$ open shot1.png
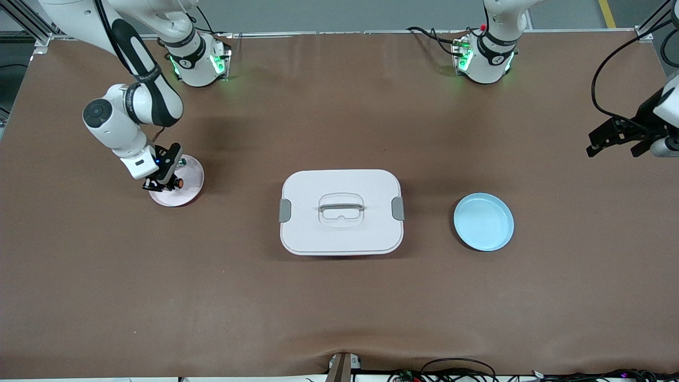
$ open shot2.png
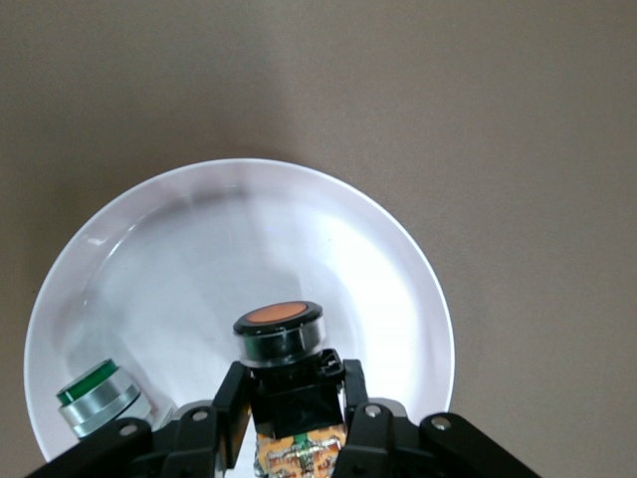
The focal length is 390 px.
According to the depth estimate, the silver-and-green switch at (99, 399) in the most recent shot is 15.3 cm from the camera.
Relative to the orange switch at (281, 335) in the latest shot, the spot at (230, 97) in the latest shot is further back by 4.0 cm.
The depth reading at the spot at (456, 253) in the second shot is 19.1 cm.
